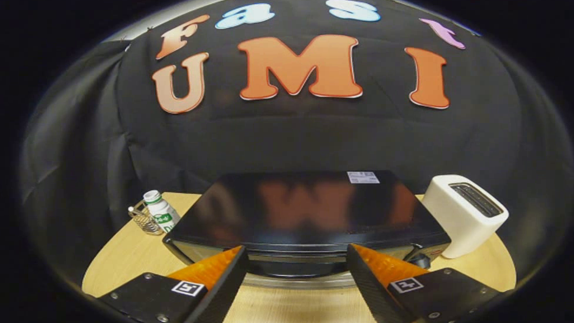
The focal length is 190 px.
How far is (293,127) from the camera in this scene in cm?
57.2

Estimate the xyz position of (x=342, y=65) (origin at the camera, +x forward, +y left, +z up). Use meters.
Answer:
(0.463, -0.149, 0.314)

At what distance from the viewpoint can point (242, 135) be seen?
0.61m

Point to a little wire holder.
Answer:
[146,220]

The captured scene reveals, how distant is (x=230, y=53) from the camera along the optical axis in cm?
49.4

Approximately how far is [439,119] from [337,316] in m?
0.67

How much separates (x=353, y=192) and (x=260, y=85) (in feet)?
1.42

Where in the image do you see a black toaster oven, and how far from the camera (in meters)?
(303, 207), 0.266 meters

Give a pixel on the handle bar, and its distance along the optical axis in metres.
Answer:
(295, 266), 0.190 metres

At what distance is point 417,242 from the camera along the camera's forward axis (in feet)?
0.55

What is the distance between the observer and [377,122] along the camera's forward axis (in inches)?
20.36

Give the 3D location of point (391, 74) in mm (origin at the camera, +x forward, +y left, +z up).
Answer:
(445, -293, 301)

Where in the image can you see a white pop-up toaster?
(465,213)

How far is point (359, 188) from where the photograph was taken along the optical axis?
308 millimetres

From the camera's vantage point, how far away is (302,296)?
0.855ft

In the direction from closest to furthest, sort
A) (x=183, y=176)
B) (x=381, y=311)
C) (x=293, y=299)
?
(x=381, y=311)
(x=293, y=299)
(x=183, y=176)

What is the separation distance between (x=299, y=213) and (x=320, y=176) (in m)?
0.13

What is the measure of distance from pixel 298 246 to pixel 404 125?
52.3 cm

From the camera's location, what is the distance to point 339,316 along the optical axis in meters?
0.21

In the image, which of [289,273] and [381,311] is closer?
[381,311]

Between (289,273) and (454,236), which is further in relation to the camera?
(454,236)
